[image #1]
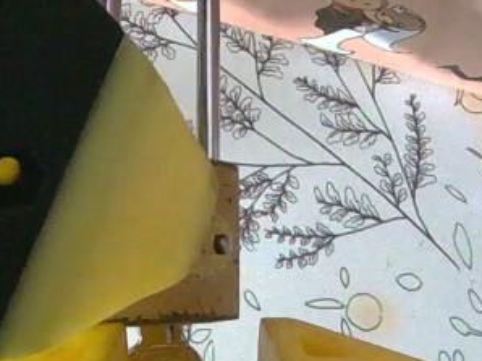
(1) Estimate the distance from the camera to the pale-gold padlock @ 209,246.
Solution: 4 in
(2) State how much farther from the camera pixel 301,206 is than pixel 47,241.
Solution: 4 in
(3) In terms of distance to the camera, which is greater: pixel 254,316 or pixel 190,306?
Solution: Pixel 254,316
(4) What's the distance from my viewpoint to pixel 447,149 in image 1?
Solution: 7 in
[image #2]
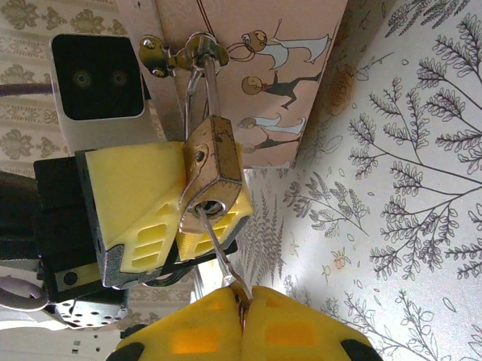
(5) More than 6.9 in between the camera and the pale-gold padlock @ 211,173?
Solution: No
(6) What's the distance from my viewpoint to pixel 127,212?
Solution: 4 in
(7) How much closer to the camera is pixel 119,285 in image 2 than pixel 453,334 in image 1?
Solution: 1 in
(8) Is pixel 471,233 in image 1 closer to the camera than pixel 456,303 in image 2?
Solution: No
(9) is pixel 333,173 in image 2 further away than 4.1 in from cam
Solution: Yes
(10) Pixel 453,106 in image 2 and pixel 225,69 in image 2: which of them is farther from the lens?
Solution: Pixel 225,69 in image 2
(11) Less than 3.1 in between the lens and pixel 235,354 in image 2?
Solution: Yes
